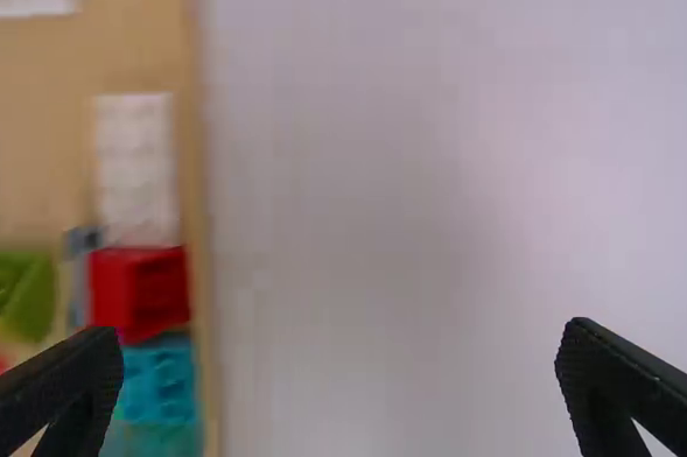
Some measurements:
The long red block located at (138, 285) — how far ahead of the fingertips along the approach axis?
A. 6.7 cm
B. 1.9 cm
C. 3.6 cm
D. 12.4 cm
A
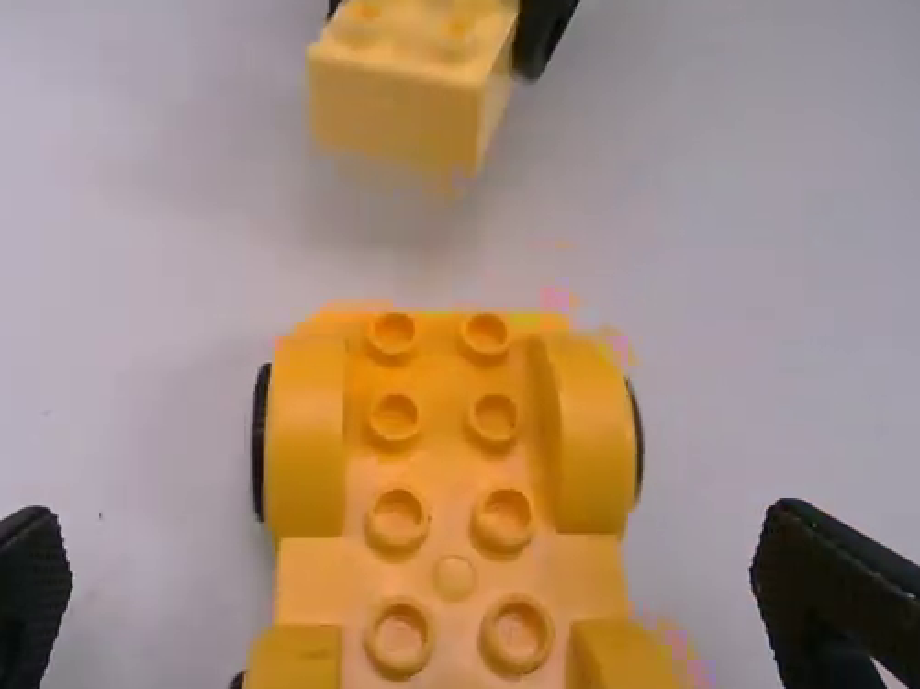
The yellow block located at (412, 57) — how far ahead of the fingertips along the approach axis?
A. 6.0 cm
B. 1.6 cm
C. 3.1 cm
A
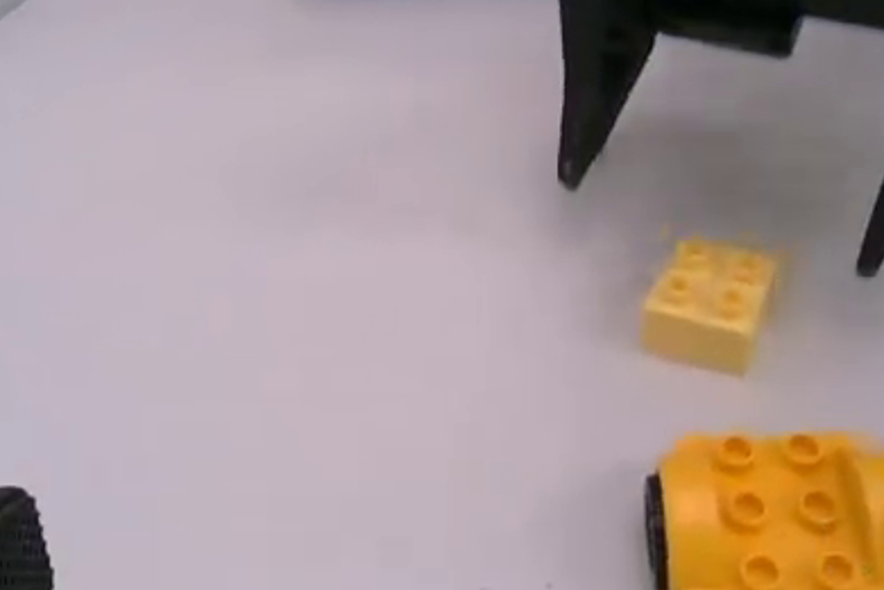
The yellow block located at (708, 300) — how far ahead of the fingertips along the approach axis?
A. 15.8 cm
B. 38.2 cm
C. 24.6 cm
A
